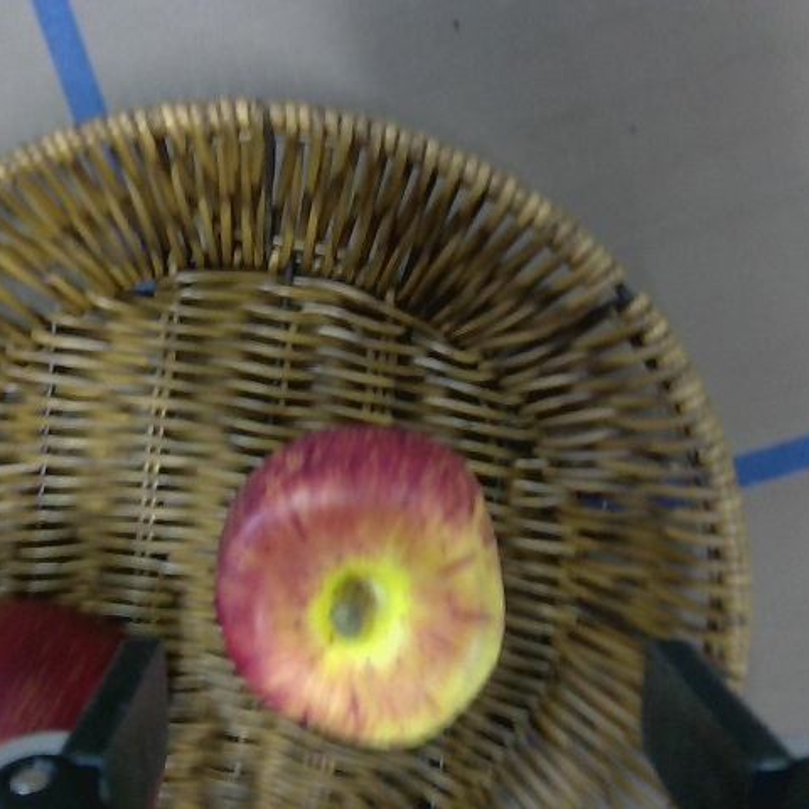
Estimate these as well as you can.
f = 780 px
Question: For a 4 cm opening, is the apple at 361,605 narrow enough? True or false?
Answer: False

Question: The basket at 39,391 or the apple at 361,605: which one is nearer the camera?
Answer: The closer one is the apple.

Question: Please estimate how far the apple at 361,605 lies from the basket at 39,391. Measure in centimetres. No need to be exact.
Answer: roughly 11 cm

